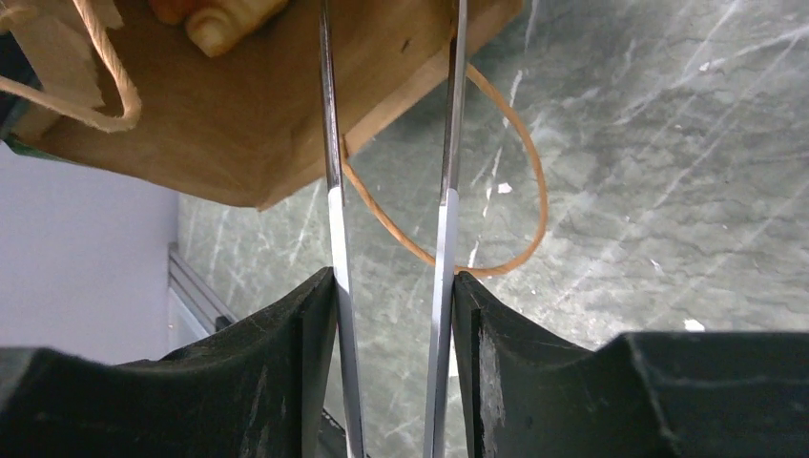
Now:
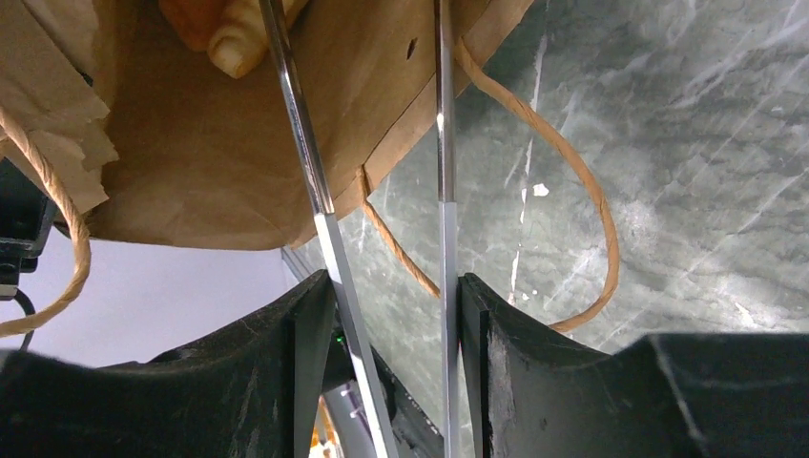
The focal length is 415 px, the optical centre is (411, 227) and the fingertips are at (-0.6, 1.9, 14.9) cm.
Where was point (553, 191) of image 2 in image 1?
[516, 188]
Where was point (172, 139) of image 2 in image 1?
[144, 92]
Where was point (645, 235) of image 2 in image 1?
[589, 216]
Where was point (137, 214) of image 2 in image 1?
[102, 146]
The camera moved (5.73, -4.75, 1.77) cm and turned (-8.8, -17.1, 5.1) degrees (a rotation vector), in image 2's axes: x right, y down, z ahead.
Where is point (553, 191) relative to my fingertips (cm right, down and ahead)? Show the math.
Same point in image 1: (516, 188)
Lens distortion: small
Corrected for the turn = (516, 188) rotated by (8.8, 17.1, -5.1) degrees = (661, 95)
Shift in x = 661 - 553 = 108 px
Pixels from centre = 661 - 411 = 250 px
Depth = (focal length · move right - pixels from centre · move ahead) / shift = (415 · 5.73 - 250 · 1.77) / 108 = (2377.95 - 442.5) / 108 = 1935.45 / 108 = 17.9 cm
Right of the camera = (x - centre x) · depth / focal length = (553 - 411) · 17.9 / 415 = 6.1 cm
Down from the camera = (y - centre y) · depth / focal length = (191 - 227) · 17.9 / 415 = -1.6 cm
Offset = (right, down, depth) - fingertips = (6.1, -1.6, 17.9) - (-0.6, 1.9, 14.9) = (6.7, -3.5, 3.0) cm
Between the fingers? no
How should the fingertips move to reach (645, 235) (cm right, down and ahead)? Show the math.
Same point in image 1: (589, 216)
Lens distortion: small
Corrected for the turn = (589, 216) rotated by (8.8, 17.1, -5.1) degrees = (764, 116)
Shift in x = 764 - 645 = 119 px
Pixels from centre = 764 - 411 = 353 px
Depth = (focal length · move right - pixels from centre · move ahead) / shift = (415 · 5.73 - 353 · 1.77) / 119 = (2377.95 - 624.81) / 119 = 1753.14 / 119 = 14.7 cm
Right of the camera = (x - centre x) · depth / focal length = (645 - 411) · 14.7 / 415 = 8.3 cm
Down from the camera = (y - centre y) · depth / focal length = (235 - 227) · 14.7 / 415 = 0.3 cm
Offset = (right, down, depth) - fingertips = (8.3, 0.3, 14.7) - (-0.6, 1.9, 14.9) = (8.9, -1.6, -0.2) cm
Between the fingers? no
